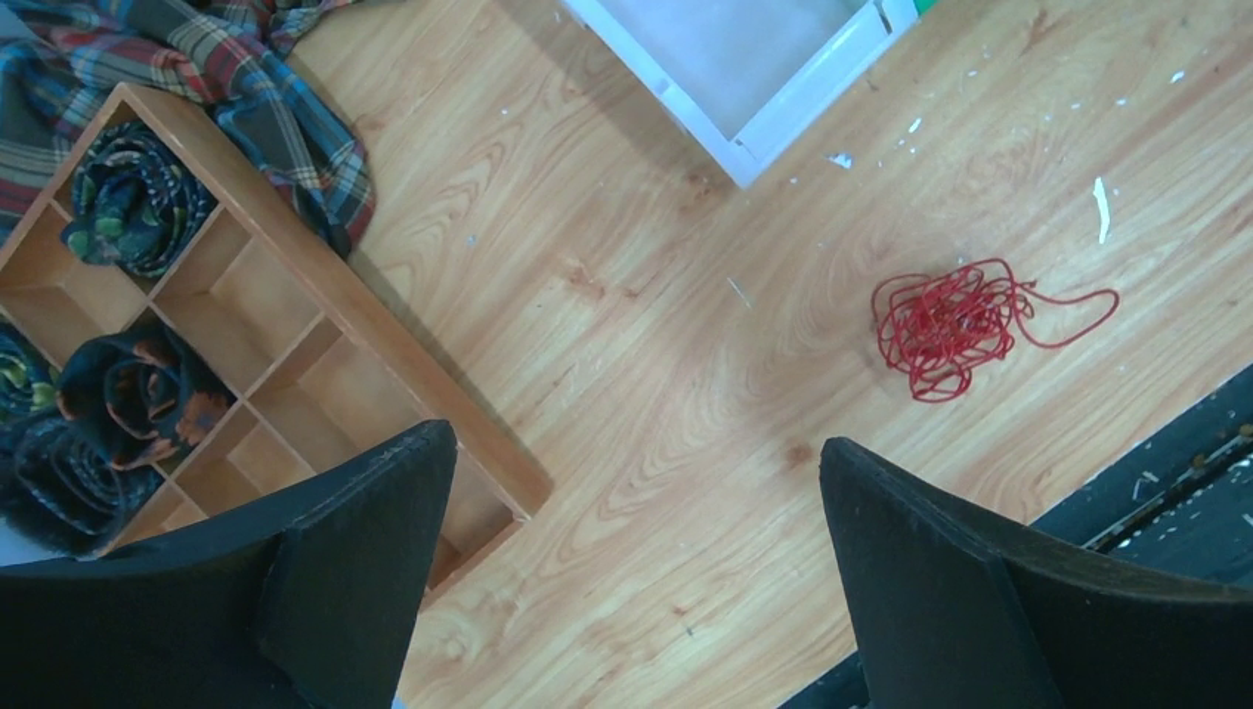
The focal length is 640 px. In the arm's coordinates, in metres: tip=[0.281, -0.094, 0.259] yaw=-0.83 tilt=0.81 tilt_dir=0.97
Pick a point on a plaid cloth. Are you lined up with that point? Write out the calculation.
Plaid cloth: at (206, 50)
Where the gripper would land, going straight down: (734, 358)
Gap right in the picture ≈ -0.315 m
Gap up in the picture ≈ 0.181 m
Picture right, in the arm's axes = (cos(yaw), sin(yaw)) = (cos(-0.83), sin(-0.83)) = (0.675, -0.738)
Picture up, in the arm's axes = (-sin(yaw), cos(yaw)) = (0.738, 0.675)
Move = gap right × picture right + gap up × picture up = -0.315 × (0.675, -0.738) + 0.181 × (0.738, 0.675) = (-0.079, 0.355) m
Target = tip + move = (0.281, -0.094) + (-0.079, 0.355) = (0.202, 0.261) m
Length of the move = √((-0.079)² + 0.355²) = 0.364 m
Lined up (within 0.02 m)? 0.364 ≥ 0.02, so no
